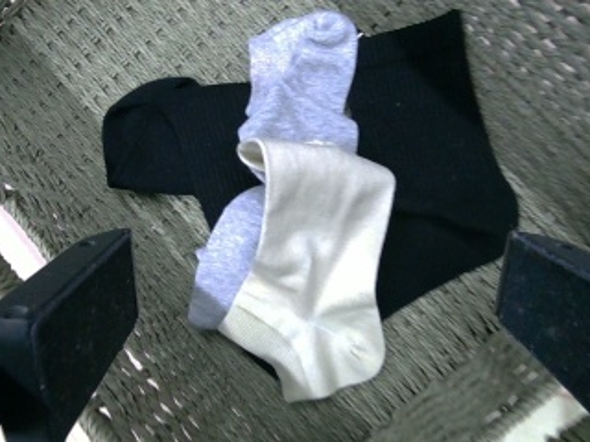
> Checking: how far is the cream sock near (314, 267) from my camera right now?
about 0.210 m
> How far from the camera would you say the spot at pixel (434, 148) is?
about 0.235 m
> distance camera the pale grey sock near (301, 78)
about 0.233 m
